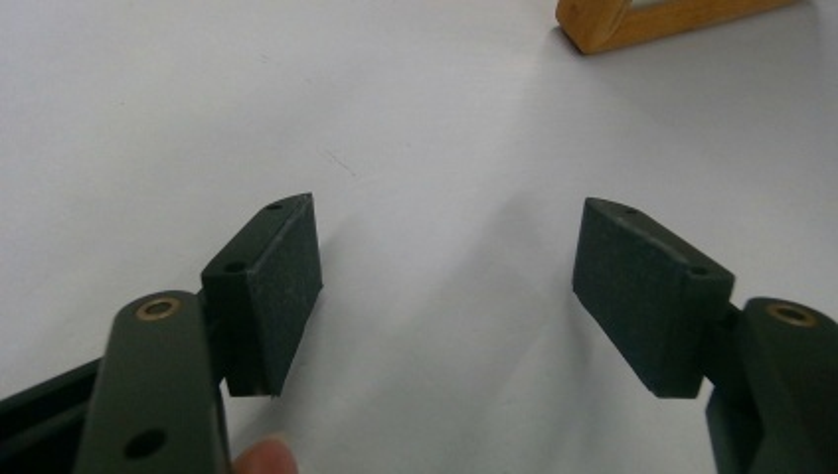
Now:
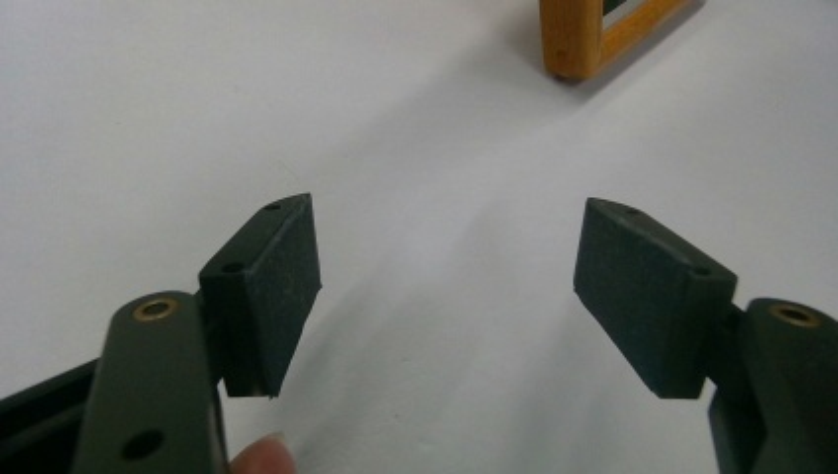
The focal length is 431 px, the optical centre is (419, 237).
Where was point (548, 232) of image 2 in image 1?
hidden
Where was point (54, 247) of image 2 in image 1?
[60, 270]
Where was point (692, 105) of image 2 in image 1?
[789, 79]
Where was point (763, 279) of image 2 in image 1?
out of view
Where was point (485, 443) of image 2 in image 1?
out of view
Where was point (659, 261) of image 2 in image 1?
on the gripper
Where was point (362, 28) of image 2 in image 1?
out of view
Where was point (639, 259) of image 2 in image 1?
on the gripper
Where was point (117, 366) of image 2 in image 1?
on the gripper
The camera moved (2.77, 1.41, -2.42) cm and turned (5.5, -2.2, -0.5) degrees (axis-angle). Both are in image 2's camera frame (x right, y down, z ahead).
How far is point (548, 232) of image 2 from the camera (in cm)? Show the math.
In image 1: hidden, so can't triangulate
Depth ~ 14.6 cm
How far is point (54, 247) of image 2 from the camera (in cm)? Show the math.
In image 1: (60, 270)
Lens distortion: small
Corrected for the turn = (60, 270) rotated by (-5.5, 2.2, 0.5) degrees = (83, 307)
Shift in y = 307 - 247 = 60 px
Pixels from centre = 307 - 237 = 70 px
Depth = (focal length * move down - pixels from centre * move ahead) / shift = (431 * 1.41 - 70 * (-2.42)) / 60 = (607.71 - (-169.4)) / 60 = 777.11 / 60 = 13.0 cm
